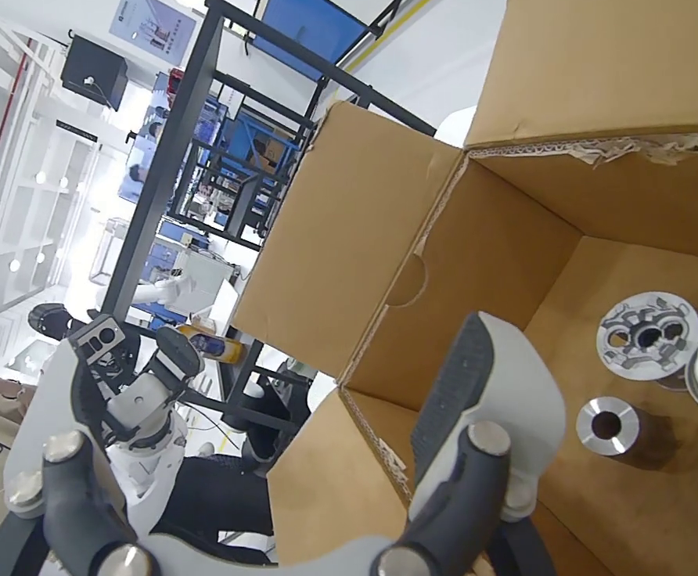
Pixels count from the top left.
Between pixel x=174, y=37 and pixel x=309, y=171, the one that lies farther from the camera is pixel x=174, y=37.
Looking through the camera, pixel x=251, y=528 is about 0.88 m away.
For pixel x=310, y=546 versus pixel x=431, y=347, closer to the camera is pixel x=310, y=546.
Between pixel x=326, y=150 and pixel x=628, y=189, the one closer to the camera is pixel x=628, y=189.
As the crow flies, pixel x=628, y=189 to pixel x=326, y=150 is 0.22 m.
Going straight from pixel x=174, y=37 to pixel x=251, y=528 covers 3.69 m.
